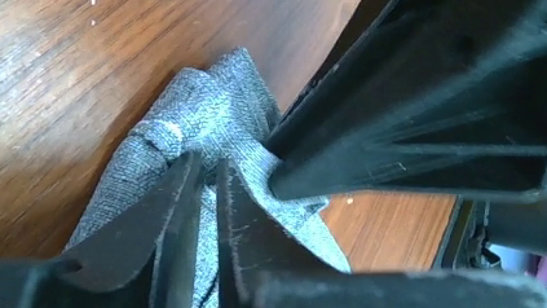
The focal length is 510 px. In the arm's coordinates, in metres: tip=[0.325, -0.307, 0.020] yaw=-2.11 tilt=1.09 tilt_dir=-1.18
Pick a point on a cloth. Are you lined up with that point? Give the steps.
Cloth: at (219, 111)
Going straight down, the gripper lands at: (206, 167)
Offset right in the image ≈ 0.004 m
Offset up in the image ≈ 0.016 m
Image right, in the arm's axes = (cos(yaw), sin(yaw)) = (cos(-2.11), sin(-2.11)) = (-0.513, -0.858)
Image up, in the arm's axes = (-sin(yaw), cos(yaw)) = (0.858, -0.513)
Move = offset right × image right + offset up × image up = 0.004 × (-0.513, -0.858) + 0.016 × (0.858, -0.513) = (0.012, -0.012) m
Goal = tip + move = (0.325, -0.307) + (0.012, -0.012) = (0.337, -0.319) m
Length of the move = √(0.012² + (-0.012)²) = 0.017 m
Lined up (within 0.02 m)? 0.017 < 0.02, so yes
